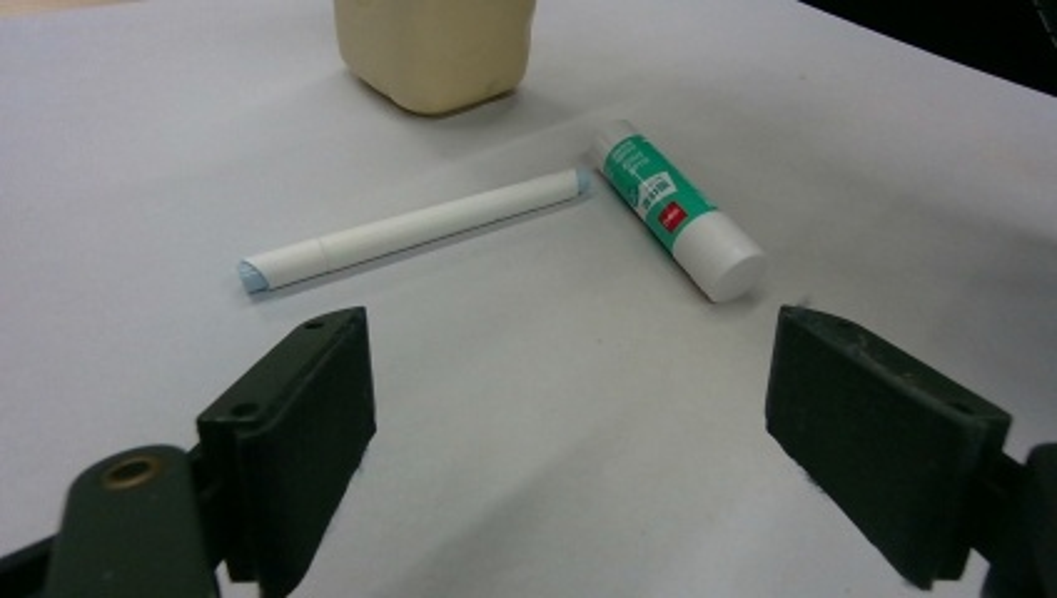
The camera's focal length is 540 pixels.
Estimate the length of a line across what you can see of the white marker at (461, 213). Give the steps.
Physical size: about 14.4 cm
Edges: (240, 279), (587, 177)
Apparent size = sqrt((587 - 240)^2 + (279 - 177)^2) = 362 px
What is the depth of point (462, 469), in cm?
15.3
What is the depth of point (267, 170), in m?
0.235
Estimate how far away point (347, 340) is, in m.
0.088
